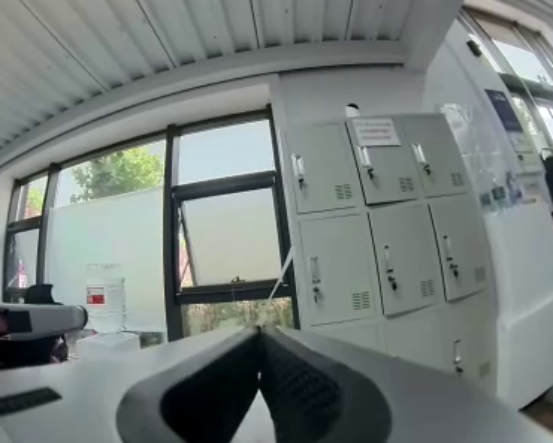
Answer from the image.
> Compared to the point at 157,50, how much farther from the lens is the point at 150,171?
A. 1.08 meters B. 0.54 meters
B
> Compared to the point at 76,112, how much farther from the lens is the point at 53,229?
A. 0.17 meters B. 0.66 meters C. 0.42 meters D. 0.26 meters
D
> Estimate depth: the point at 239,183.
A. 1.73 meters B. 0.80 meters C. 2.54 meters D. 1.18 meters
A
> Estimate depth: the point at 356,198.
A. 1.56 meters B. 0.34 meters C. 0.56 meters D. 0.94 meters
D
> Please determine how far apart the point at 290,21 and the point at 53,229 are.
A. 1.15 meters B. 1.90 meters C. 3.12 meters D. 5.14 meters
C
> quick q: the point at 290,21 under 0.6 meters from the cam?
A. No B. Yes
A
> If you measured straight from the point at 76,112 to the point at 356,198 with a ruler, what would you get?
A. 2.56 meters B. 0.44 meters C. 1.42 meters D. 0.79 meters
A
> Find the distance between the point at 157,50 and the point at 239,183.
A. 1.29 meters B. 1.85 meters
A
